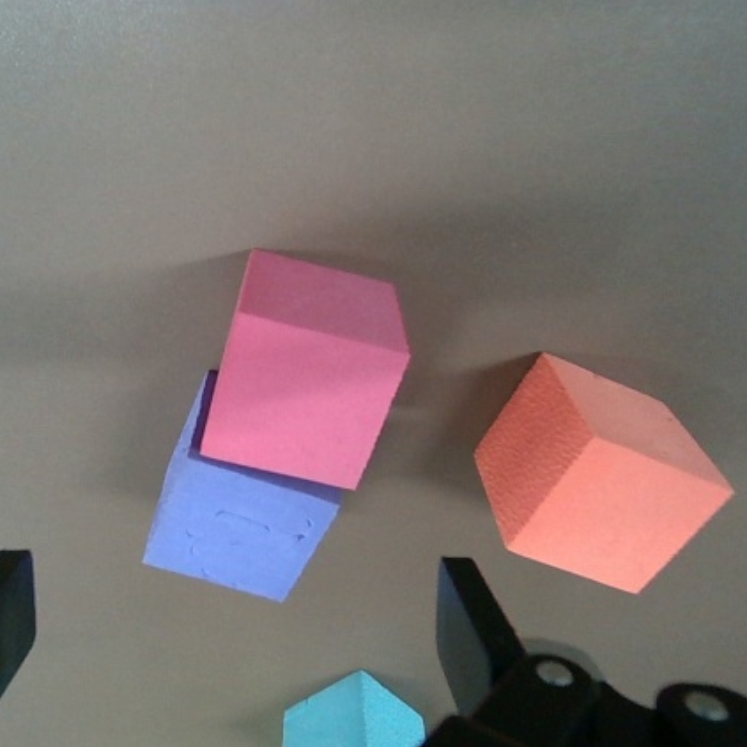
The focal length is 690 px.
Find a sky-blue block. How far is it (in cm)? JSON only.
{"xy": [353, 710], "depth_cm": 37.9}
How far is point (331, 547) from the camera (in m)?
0.349
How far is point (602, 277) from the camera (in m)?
0.274
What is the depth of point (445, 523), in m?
0.339
